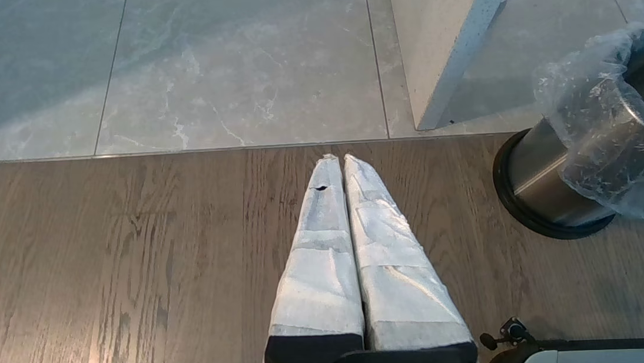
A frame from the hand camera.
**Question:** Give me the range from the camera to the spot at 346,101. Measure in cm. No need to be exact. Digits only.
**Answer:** 85

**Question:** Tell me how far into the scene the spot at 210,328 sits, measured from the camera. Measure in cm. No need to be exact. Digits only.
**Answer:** 64

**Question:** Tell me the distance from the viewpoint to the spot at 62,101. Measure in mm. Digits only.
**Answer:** 838

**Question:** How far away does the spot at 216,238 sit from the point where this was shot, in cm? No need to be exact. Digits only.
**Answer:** 71

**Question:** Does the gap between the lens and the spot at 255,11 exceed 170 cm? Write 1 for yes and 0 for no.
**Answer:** 0

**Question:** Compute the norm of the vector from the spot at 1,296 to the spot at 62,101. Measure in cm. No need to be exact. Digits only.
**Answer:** 43

